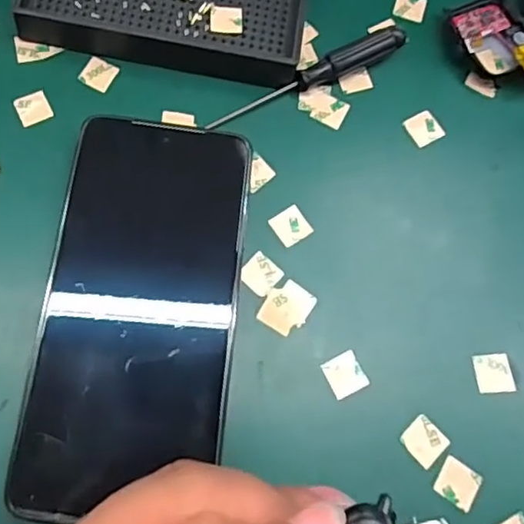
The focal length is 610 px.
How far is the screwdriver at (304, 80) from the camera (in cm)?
29.5
